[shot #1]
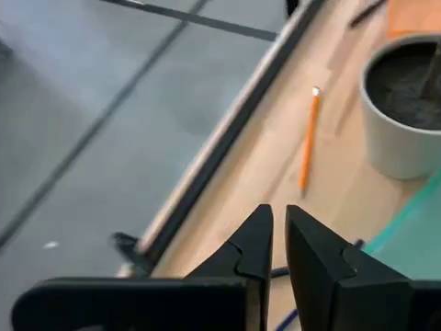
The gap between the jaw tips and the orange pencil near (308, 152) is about 325 mm.
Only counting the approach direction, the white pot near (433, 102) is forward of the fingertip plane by 207 mm.
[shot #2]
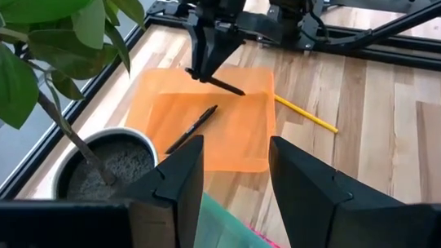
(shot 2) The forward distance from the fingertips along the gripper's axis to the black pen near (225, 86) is 388 mm.
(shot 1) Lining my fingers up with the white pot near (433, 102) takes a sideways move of 169 mm to the right.
